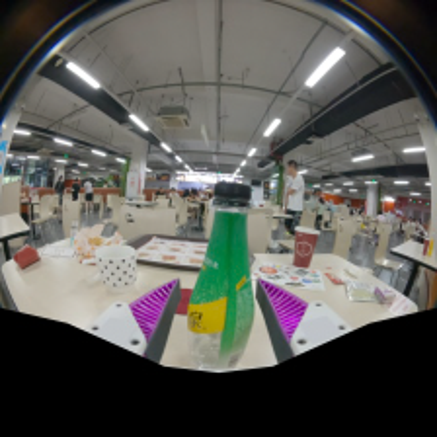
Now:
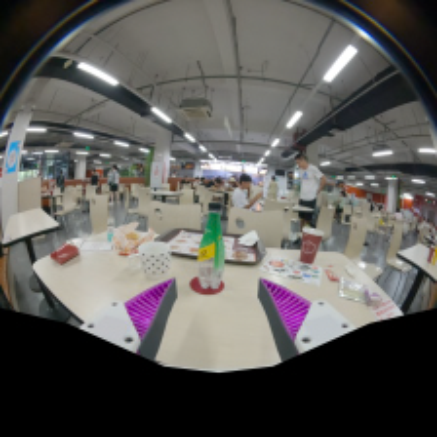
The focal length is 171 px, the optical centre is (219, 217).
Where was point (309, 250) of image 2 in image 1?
[304, 252]
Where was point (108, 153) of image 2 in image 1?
[86, 162]
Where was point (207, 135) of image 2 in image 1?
[184, 145]
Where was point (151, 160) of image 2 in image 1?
[127, 171]
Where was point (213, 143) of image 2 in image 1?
[189, 153]
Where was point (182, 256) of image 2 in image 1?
[153, 265]
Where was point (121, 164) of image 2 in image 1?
[98, 175]
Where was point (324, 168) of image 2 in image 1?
[301, 177]
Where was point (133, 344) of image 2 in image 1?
on the gripper
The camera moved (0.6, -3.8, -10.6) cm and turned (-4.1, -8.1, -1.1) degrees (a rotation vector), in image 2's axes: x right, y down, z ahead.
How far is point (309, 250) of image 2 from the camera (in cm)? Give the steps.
Match in image 1: (304, 252)
Lens distortion: too large to triangulate
Depth by eye: about 55.8 cm
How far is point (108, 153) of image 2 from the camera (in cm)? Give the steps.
Match in image 1: (86, 162)
Lens distortion: too large to triangulate
Depth by eye: about 625.4 cm
